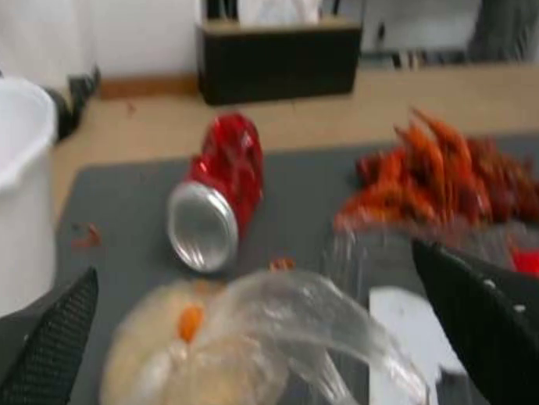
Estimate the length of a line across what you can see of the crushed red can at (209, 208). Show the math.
True span ≈ 13.1 cm
Opposite edges: (186, 263), (249, 120)
Span in the image = √((249 - 186)² + (263 - 120)²) = 156 px
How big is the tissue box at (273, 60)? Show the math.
True span ≈ 23.3 cm
Opposite edges: (199, 62), (357, 59)
Span in the image = √((357 - 199)² + (62 - 59)²) = 158 px
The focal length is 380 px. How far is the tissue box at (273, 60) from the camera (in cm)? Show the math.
Distance = focal length · true span / span in the image = 380 · 23.3 / 158 = 56.0 cm
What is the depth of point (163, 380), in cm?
15.3
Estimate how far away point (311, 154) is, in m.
0.429
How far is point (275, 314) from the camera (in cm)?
15.9
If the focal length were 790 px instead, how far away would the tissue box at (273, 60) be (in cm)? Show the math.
Distance = focal length · true span / span in the image = 790 · 23.3 / 158 = 116.5 cm
